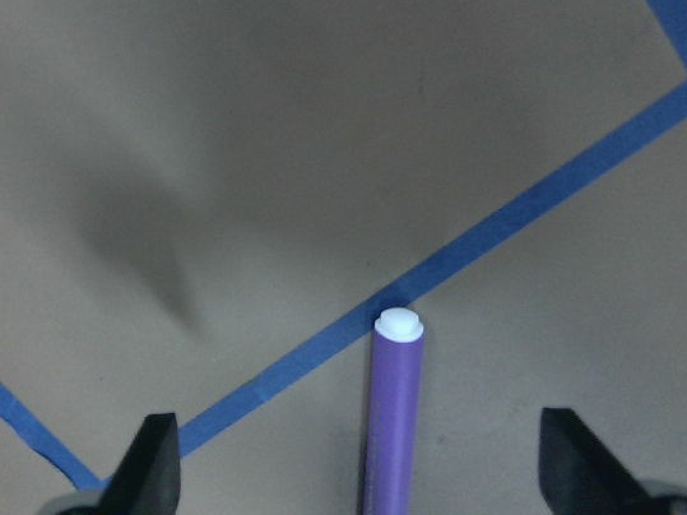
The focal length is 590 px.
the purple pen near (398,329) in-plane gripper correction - 0.6 inches right, 0.7 inches up
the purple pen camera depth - 7.1 inches
